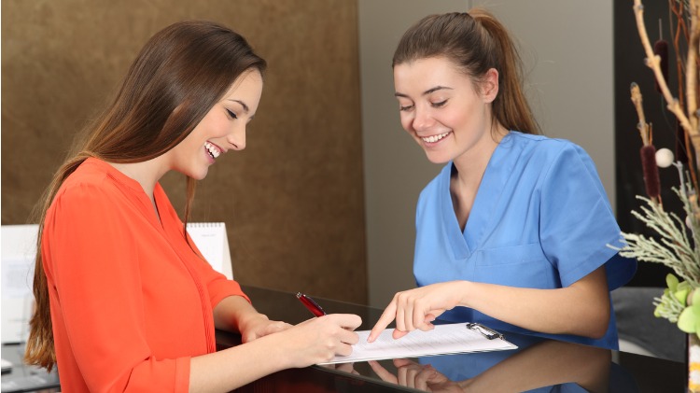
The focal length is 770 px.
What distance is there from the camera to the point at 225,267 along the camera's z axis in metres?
2.11

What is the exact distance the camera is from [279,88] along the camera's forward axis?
169 inches

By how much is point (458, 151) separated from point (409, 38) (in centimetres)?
30

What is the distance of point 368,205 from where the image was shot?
185 inches

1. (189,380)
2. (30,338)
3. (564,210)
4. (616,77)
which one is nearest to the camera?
(189,380)

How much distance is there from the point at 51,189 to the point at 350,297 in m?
3.53

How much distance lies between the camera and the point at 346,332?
4.09ft

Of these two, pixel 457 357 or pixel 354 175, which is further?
pixel 354 175

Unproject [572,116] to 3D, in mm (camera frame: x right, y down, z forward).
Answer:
(984, -355, 3414)

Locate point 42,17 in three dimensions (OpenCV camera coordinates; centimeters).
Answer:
(-136, -79, 342)

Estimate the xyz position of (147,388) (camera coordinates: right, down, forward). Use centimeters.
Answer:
(-30, 28, 113)

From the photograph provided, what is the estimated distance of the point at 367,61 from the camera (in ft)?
15.0

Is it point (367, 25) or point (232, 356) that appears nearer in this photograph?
point (232, 356)

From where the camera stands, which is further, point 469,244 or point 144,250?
point 469,244

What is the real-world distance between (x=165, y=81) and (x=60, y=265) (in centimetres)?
36

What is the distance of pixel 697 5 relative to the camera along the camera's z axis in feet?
2.72

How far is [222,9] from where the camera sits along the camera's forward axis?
402 cm

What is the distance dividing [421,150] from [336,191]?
0.67 meters

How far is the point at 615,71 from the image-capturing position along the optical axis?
3.21 meters

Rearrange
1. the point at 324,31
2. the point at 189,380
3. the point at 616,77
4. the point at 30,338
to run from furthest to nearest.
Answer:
the point at 324,31 > the point at 616,77 > the point at 30,338 > the point at 189,380

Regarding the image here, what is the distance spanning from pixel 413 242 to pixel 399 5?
1325mm

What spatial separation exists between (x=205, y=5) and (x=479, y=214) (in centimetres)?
257

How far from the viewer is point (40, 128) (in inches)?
136
